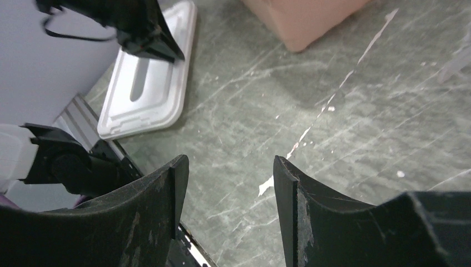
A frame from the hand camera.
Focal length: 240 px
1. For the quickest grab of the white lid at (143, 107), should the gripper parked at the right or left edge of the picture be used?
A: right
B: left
B
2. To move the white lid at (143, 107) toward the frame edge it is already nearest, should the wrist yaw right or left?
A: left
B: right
B
